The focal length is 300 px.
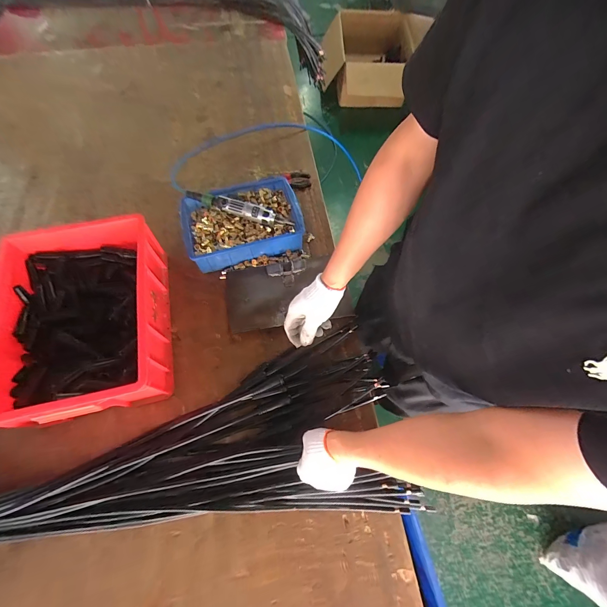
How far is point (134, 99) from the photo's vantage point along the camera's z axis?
3.910 feet

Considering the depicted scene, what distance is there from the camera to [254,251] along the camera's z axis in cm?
76.2

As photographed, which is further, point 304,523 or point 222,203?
point 222,203

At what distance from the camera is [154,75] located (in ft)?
3.89

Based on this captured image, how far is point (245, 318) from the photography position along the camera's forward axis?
730mm

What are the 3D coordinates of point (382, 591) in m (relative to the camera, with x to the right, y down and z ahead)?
(0.137, 0.499, 0.519)

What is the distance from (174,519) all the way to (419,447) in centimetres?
47.7

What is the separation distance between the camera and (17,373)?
60.1 cm

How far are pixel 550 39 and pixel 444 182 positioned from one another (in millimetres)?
121

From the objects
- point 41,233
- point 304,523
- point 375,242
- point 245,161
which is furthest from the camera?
point 245,161

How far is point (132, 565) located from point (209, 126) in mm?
1280

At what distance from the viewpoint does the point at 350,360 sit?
68.0 centimetres

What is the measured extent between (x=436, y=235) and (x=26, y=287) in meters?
0.85

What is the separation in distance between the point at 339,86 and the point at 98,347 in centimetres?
231.8

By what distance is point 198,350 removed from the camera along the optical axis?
71.1 centimetres

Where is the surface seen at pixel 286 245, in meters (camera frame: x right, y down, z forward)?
(-0.044, -0.149, 0.777)

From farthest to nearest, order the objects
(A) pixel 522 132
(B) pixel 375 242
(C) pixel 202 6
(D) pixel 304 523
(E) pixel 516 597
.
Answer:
(C) pixel 202 6 > (E) pixel 516 597 > (D) pixel 304 523 > (B) pixel 375 242 > (A) pixel 522 132

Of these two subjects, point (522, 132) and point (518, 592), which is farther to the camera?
point (518, 592)

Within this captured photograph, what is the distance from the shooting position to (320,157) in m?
1.77

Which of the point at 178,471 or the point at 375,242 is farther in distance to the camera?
the point at 178,471

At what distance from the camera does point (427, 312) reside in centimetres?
38.4

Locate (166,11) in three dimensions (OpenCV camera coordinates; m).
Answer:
(-0.655, -1.395, 1.432)

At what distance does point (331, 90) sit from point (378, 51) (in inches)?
20.28
